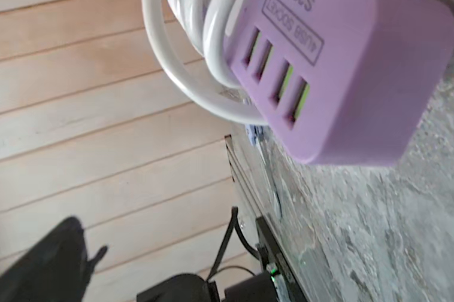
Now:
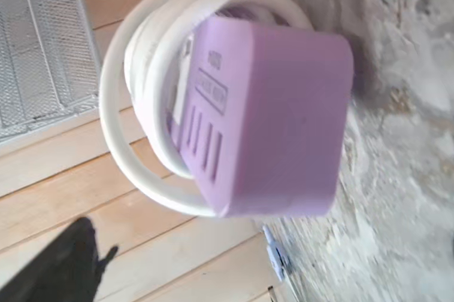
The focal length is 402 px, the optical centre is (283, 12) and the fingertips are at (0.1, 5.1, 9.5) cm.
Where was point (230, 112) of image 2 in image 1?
[328, 68]
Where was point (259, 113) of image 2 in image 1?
[366, 80]
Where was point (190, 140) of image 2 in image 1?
[249, 61]
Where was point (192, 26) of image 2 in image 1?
out of view
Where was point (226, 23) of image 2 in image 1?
out of view
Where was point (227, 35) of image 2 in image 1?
out of view
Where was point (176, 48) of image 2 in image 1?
out of view
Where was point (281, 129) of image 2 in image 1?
[377, 95]
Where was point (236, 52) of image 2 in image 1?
[345, 7]
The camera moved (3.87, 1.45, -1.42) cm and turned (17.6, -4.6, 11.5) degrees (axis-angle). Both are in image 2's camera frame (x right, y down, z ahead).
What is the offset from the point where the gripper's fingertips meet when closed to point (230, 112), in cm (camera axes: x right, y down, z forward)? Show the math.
Same point in image 1: (328, 68)
Lens distortion: small
With the camera's turn undone = (328, 68) rotated by (-17.6, 4.6, -11.5) degrees = (392, 190)
Disparity in x = 392 - 230 = 162 px
Pixels from centre = 392 - 283 = 109 px
Depth = (focal length × move right - pixels from centre × move ahead) / disparity = (402 × 3.87 - 109 × (-1.42)) / 162 = (1555.74 - (-154.78)) / 162 = 1710.52 / 162 = 10.6 cm
Right of the camera = (x - centre x) × depth / focal length = (230 - 283) × 10.6 / 402 = -1.4 cm
Down from the camera = (y - centre y) × depth / focal length = (112 - 12) × 10.6 / 402 = 2.6 cm
Offset = (right, down, depth) - fingertips = (-1.4, 2.6, 10.6) - (0.1, 5.1, 9.5) = (-1.5, -2.5, 1.1) cm
Is that point where the fingertips would close? no
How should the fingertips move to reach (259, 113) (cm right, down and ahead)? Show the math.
Same point in image 1: (366, 80)
Lens distortion: small
With the camera's turn undone = (366, 80) rotated by (-17.6, 4.6, -11.5) degrees = (438, 196)
Disparity in x = 438 - 259 = 179 px
Pixels from centre = 438 - 283 = 155 px
Depth = (focal length × move right - pixels from centre × move ahead) / disparity = (402 × 3.87 - 155 × (-1.42)) / 179 = (1555.74 - (-220.1)) / 179 = 1775.84 / 179 = 9.9 cm
Right of the camera ≈ -0.6 cm
Down from the camera ≈ 2.3 cm
Offset = (right, down, depth) - fingertips = (-0.6, 2.3, 9.9) - (0.1, 5.1, 9.5) = (-0.7, -2.8, 0.4) cm
Is that point where the fingertips would close? no
